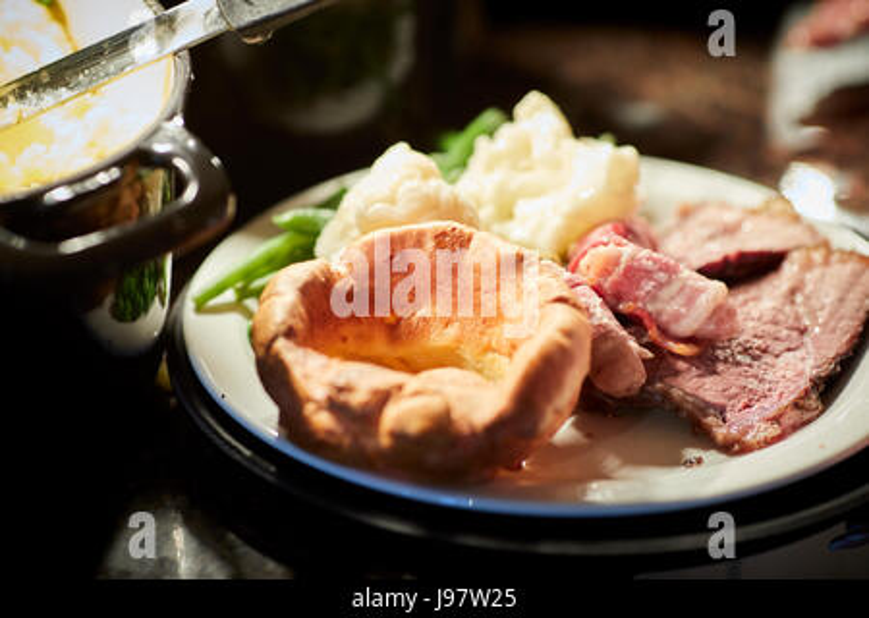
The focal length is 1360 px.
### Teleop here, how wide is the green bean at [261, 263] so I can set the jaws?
roughly 0.9 cm

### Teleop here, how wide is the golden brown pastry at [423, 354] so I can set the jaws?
roughly 9.9 cm

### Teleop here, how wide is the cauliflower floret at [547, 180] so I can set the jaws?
roughly 6.6 cm

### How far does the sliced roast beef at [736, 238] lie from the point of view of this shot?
The sliced roast beef at [736, 238] sits about 50.9 cm away.

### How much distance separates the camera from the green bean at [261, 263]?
That's 50.5 cm.

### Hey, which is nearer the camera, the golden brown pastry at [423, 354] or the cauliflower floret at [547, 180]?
The nearer one is the golden brown pastry.

